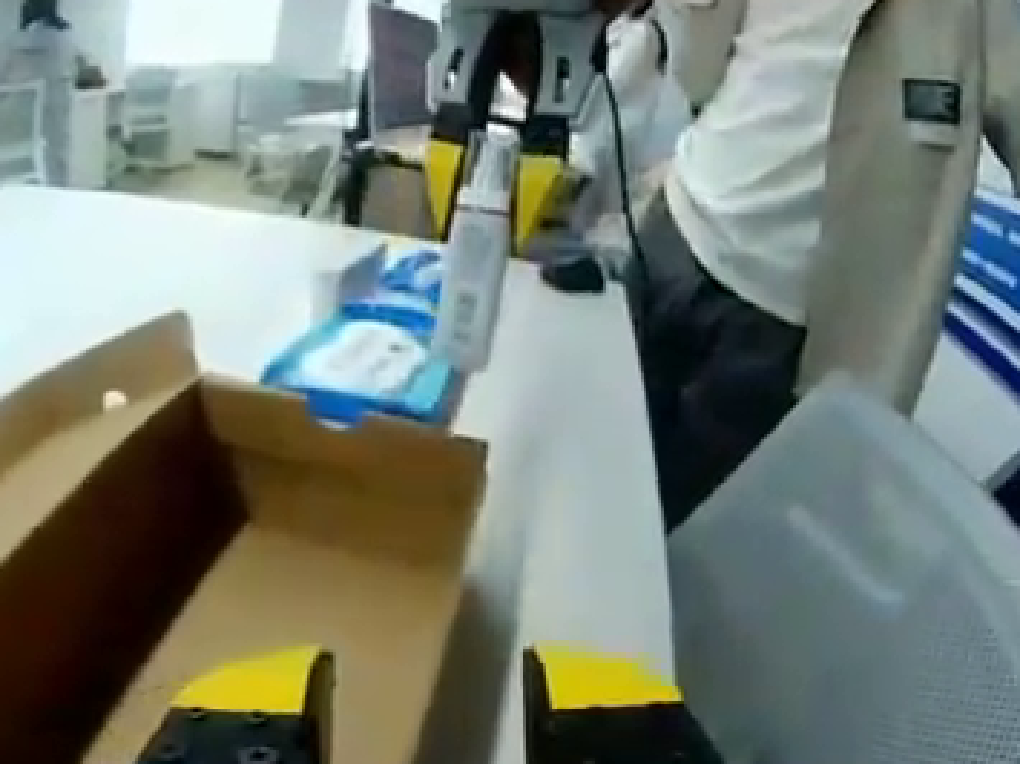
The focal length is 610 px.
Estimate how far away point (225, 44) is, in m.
4.377
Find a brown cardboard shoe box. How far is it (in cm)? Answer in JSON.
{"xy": [142, 524], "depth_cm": 25.6}
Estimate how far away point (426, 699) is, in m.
0.247
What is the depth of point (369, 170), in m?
1.087
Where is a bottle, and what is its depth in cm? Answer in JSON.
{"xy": [481, 222], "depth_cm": 29.2}
